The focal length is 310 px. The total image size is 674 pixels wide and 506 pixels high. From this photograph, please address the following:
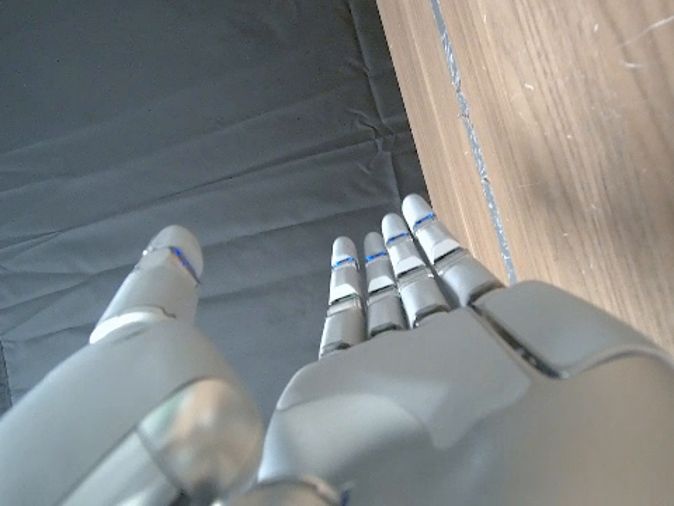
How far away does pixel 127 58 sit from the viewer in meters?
0.641

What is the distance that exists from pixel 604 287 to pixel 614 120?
2.98 inches

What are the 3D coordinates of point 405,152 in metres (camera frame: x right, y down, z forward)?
(0.124, -0.164, 0.552)

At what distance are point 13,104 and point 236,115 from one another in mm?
425

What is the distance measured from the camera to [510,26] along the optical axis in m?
0.176

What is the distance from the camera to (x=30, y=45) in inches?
26.47

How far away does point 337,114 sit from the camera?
0.575 m

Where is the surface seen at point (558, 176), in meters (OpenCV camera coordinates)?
(0.125, -0.040, 0.164)

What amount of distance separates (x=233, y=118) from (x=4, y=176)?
44.1 centimetres

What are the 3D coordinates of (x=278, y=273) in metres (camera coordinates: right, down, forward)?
(-0.099, 0.034, 0.575)

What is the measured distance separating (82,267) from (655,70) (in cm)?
78.5

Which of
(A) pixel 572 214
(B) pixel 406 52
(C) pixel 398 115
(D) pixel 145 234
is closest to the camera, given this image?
(A) pixel 572 214

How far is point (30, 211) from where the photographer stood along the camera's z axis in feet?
2.151

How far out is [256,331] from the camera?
0.575m

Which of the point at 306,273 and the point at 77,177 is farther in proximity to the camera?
the point at 77,177

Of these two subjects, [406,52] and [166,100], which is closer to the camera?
[406,52]

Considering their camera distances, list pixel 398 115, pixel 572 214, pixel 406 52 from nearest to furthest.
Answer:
pixel 572 214
pixel 406 52
pixel 398 115

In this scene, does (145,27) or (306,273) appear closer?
(306,273)

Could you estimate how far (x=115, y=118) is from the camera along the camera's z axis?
0.639 m

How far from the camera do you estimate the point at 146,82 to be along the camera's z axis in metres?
0.633

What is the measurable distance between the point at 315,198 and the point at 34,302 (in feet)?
1.782

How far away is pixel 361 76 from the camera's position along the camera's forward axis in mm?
572

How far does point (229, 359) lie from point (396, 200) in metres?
0.393
